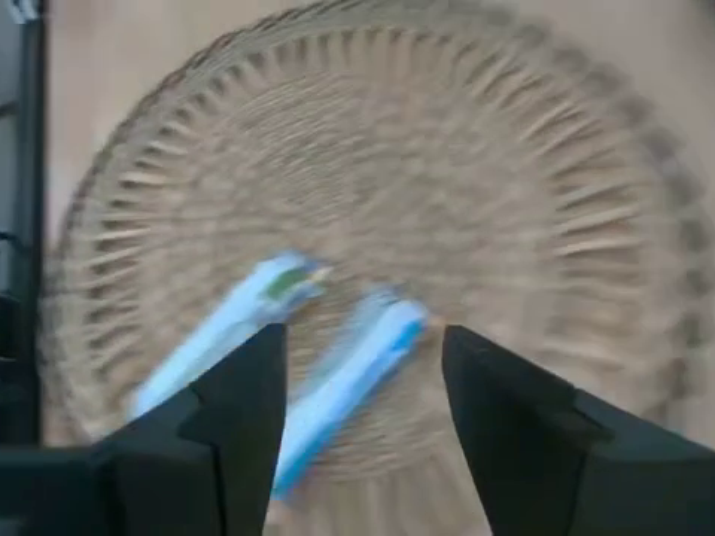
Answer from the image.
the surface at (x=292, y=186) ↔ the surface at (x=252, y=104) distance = 76 millimetres
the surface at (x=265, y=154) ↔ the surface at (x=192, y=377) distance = 151 millimetres
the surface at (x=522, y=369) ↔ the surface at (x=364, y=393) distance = 156 millimetres
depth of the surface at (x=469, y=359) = 93 millimetres
